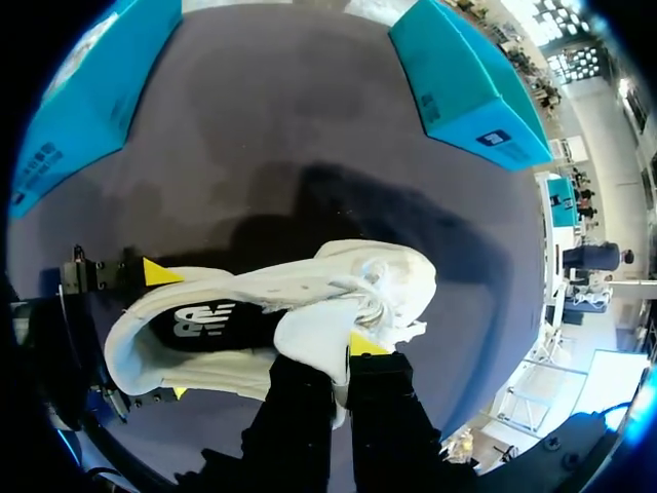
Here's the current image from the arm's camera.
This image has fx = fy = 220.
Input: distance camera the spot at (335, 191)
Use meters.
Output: 0.223 meters
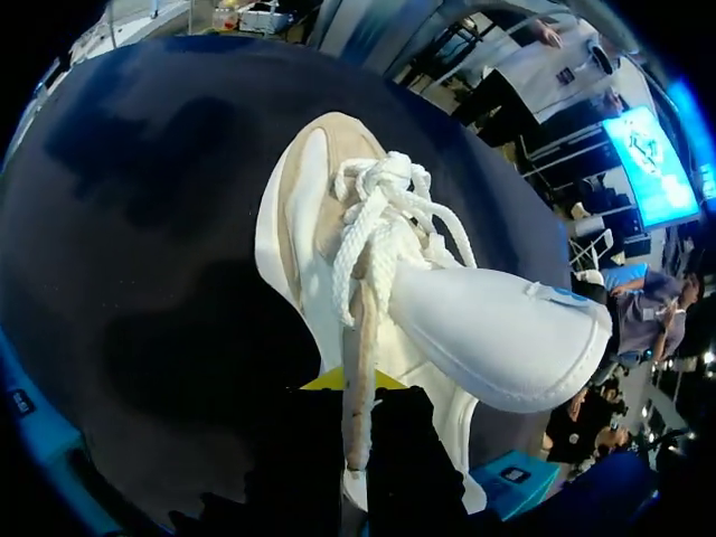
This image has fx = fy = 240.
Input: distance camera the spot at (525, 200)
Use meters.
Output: 0.420 meters
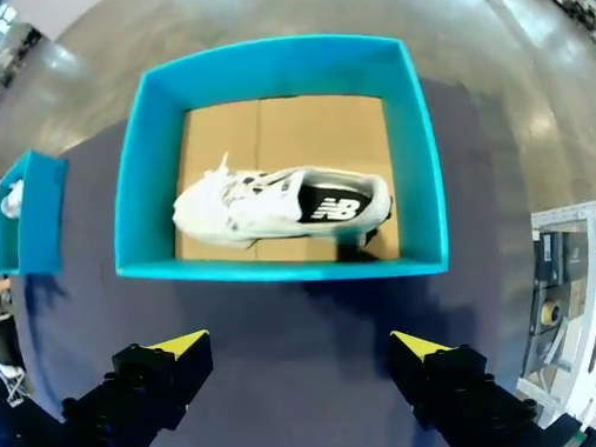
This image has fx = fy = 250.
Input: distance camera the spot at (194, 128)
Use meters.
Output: 0.394 meters
